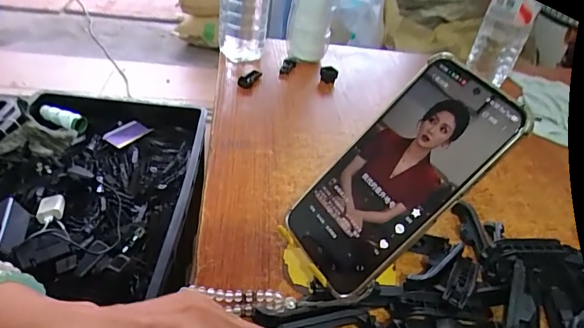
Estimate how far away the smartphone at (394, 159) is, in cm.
28.7
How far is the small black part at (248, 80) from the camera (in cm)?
56.6
